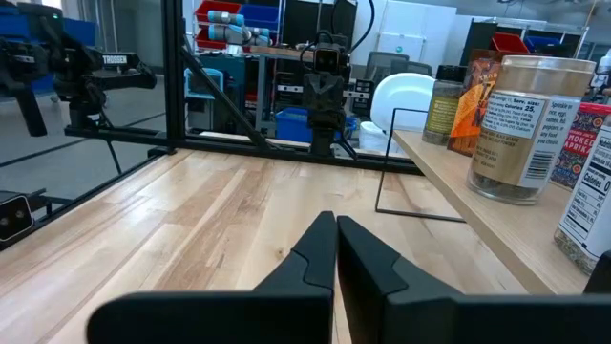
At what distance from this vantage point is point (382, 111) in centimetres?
184.2

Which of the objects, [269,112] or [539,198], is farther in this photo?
[269,112]

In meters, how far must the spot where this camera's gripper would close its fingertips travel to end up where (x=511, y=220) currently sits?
0.177

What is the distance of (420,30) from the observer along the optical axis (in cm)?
476.7

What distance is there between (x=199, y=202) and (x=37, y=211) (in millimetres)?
214

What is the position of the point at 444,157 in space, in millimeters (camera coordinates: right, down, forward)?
(167, -21, 375)

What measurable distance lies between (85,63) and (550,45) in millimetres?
5621

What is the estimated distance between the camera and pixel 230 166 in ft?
2.242

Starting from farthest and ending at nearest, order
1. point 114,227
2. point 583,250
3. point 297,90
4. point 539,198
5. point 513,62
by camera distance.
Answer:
point 297,90 → point 114,227 → point 539,198 → point 513,62 → point 583,250

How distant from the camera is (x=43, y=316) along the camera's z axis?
0.277 metres

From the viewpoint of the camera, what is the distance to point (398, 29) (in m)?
4.751

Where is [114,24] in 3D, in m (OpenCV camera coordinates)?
(-3.033, -2.366, 4.820)

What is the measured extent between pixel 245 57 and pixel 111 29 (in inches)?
146.18

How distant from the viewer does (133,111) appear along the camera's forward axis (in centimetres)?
400.8

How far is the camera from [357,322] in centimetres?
7.7

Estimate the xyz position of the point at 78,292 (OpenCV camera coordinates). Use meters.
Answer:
(-0.228, 0.118, 0.306)

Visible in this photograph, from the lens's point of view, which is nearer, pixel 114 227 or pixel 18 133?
pixel 114 227

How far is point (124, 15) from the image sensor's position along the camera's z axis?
4878 mm

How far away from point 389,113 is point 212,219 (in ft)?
5.131

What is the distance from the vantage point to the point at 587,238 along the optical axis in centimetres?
16.4

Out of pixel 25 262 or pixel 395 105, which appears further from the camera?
pixel 395 105

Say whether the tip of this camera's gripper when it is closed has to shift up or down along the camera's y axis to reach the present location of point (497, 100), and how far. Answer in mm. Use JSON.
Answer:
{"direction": "up", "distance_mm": 77}

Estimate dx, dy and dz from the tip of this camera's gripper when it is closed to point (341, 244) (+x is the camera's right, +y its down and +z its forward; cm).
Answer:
(-0.1, 0.1, -2.3)

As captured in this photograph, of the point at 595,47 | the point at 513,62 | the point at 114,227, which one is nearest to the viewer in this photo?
the point at 513,62

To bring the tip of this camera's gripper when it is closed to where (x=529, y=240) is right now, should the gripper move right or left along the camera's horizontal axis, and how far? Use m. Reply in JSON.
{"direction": "right", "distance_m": 0.132}

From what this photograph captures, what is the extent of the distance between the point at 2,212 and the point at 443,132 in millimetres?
548

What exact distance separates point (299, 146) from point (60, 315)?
62.7 cm
